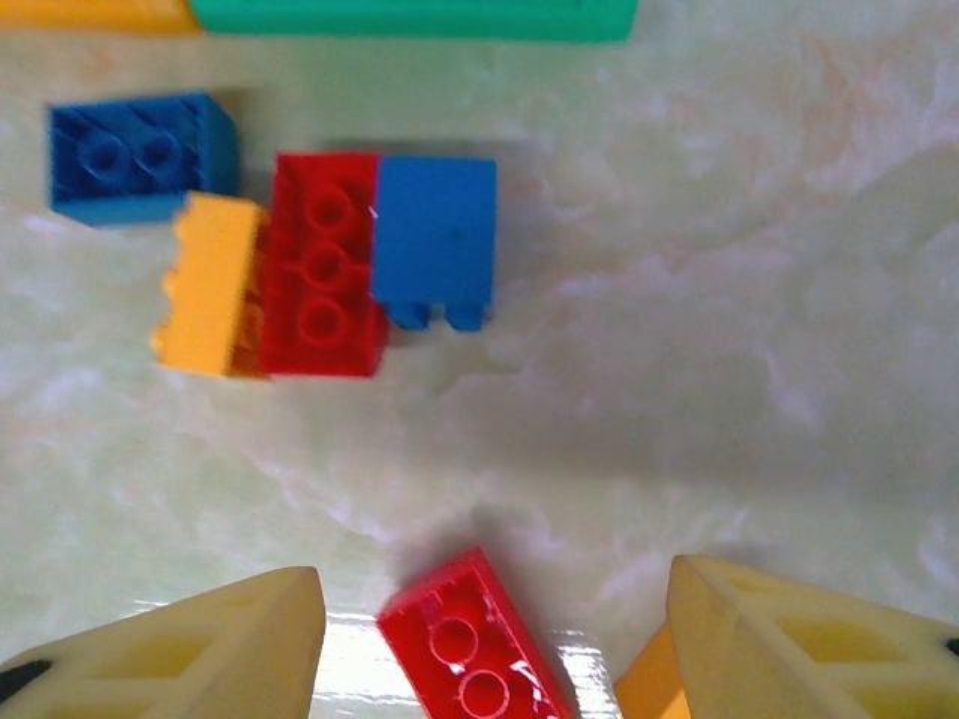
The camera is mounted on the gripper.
Input: If the blue lego at x=128, y=158 rolls and bumps the red lego at x=324, y=325, does the red lego at x=324, y=325 get pushed left or right as the camera sees it?
A. right
B. left
Output: A
Input: If the blue lego at x=128, y=158 swapped spots with whatever lies at the centre of the frame, would the blue lego at x=128, y=158 head right or left?
A. right
B. left
Output: A
Input: If this picture were rotated 90 degrees clockwise, which of the yellow lego at x=212, y=333 or the blue lego at x=128, y=158 would be further left?
A. the yellow lego
B. the blue lego
Output: A
Input: Is the red lego at x=324, y=325 most distant from the left or right edge of the photo?
A. right
B. left
Output: A
Input: If the yellow lego at x=212, y=333 were pushed a little toward the right edge of the frame, would it get farther from the centre?
A. no
B. yes
Output: A
Input: Would a leftward sideways sweep of the gripper, in the camera's view, be the direction that could clip the yellow lego at x=212, y=333?
A. yes
B. no
Output: A
